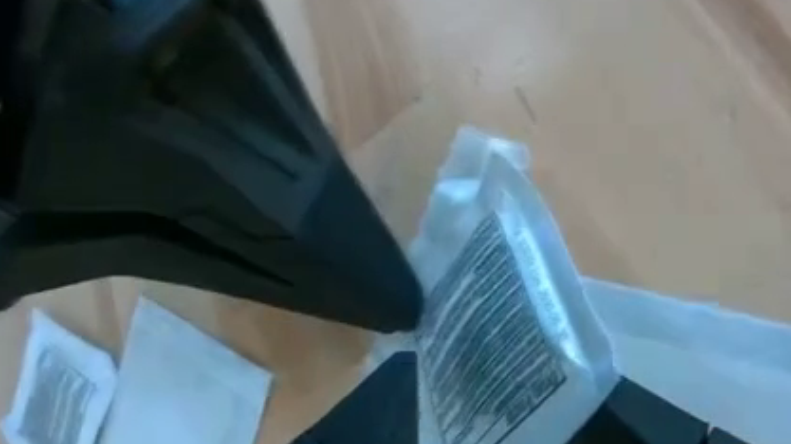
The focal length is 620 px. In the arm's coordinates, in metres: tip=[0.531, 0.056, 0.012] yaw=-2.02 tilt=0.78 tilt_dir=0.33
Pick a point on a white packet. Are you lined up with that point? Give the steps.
White packet: at (515, 359)
Going straight down, the gripper lands at: (503, 385)
Offset right in the picture ~ 0.007 m
Offset up in the picture ~ 0.004 m
Picture right, in the arm's axes = (cos(yaw), sin(yaw)) = (cos(-2.02), sin(-2.02)) = (-0.434, -0.901)
Picture up, in the arm's axes = (-sin(yaw), cos(yaw)) = (0.901, -0.434)
Move = offset right * picture right + offset up * picture up = 0.007 * (-0.434, -0.901) + 0.004 * (0.901, -0.434) = (0.001, -0.008) m
Goal = tip + move = (0.531, 0.056) + (0.001, -0.008) = (0.532, 0.048) m
Distance to move = sqrt(0.001**2 + (-0.008)**2) = 0.008 m
Lined up (within 0.02 m)? 0.008 < 0.02, so yes
